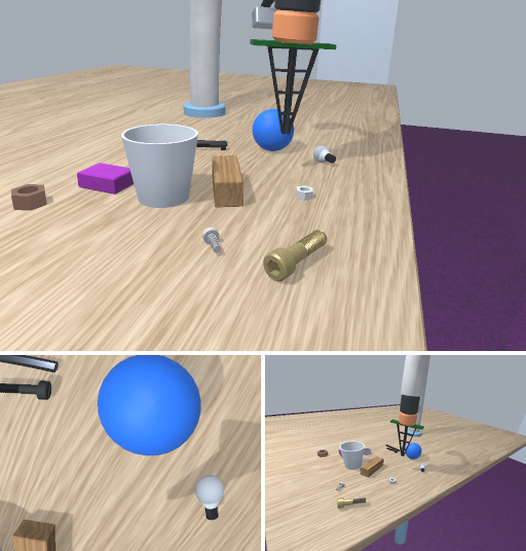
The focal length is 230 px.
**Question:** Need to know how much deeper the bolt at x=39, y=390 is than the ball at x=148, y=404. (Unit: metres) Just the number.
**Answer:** 0.044

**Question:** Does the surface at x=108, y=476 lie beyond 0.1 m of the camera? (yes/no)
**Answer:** yes

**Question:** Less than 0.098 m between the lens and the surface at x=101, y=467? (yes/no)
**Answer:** no

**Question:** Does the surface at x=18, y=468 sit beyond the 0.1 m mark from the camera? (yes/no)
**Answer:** yes

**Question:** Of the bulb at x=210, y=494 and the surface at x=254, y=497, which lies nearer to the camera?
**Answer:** bulb at x=210, y=494

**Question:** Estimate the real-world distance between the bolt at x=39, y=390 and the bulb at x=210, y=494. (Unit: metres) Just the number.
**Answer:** 0.154

